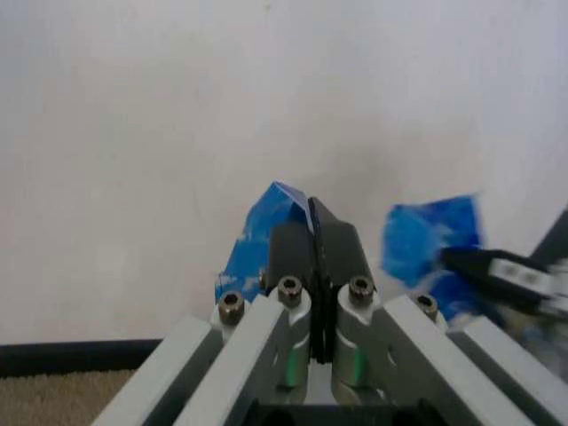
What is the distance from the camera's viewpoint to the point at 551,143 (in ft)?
1.354

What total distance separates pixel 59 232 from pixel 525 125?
0.590m

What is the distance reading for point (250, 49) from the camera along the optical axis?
0.271 meters

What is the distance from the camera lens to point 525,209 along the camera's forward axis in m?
0.472

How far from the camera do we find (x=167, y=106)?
0.279 meters

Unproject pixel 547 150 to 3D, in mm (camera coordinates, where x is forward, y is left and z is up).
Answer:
(417, -387, 71)

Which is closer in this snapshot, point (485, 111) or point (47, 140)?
point (47, 140)

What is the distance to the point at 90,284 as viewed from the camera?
360 millimetres

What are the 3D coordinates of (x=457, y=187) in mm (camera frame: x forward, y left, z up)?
(411, -252, 30)

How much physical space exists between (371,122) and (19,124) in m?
0.350

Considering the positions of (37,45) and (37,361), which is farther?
(37,361)

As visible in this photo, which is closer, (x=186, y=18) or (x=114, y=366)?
(x=186, y=18)

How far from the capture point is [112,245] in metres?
0.339

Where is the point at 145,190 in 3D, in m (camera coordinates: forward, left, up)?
(0.315, 0.148, 0.020)

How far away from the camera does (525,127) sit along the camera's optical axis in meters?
0.387

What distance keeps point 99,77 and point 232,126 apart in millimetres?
122

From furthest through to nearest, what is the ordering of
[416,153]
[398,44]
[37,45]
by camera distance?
[416,153] > [398,44] > [37,45]

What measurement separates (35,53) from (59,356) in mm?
323

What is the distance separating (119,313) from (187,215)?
0.159 m

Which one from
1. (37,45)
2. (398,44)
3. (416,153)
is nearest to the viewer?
(37,45)

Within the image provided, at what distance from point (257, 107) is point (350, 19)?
10.9 cm

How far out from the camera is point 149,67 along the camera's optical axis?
0.260 meters

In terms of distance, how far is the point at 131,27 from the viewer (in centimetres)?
24.3
